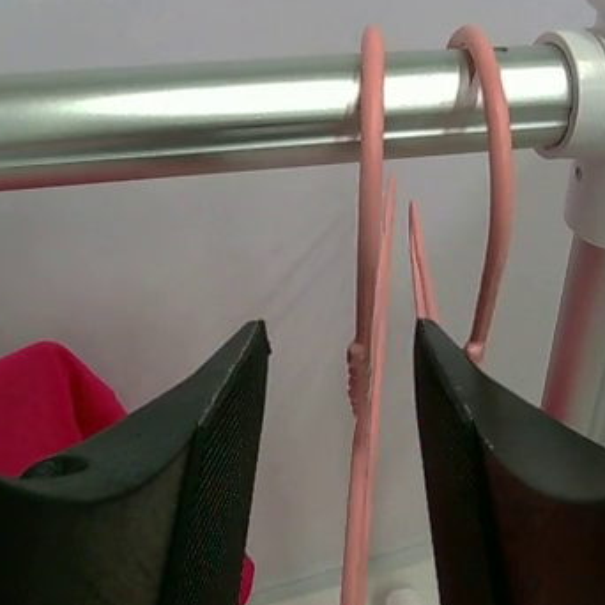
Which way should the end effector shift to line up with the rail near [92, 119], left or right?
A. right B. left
B
